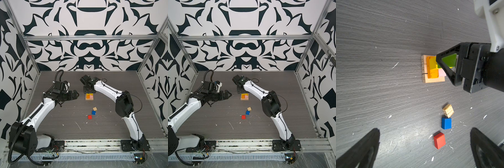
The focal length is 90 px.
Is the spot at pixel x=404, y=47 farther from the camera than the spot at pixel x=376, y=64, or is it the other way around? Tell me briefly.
Farther: the spot at pixel x=404, y=47
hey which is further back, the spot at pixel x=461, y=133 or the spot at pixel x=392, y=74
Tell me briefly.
The spot at pixel x=461, y=133 is further away.
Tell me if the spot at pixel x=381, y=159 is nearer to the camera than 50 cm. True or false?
True.
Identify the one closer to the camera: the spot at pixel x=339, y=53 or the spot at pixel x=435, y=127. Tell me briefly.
Looks like the spot at pixel x=339, y=53.
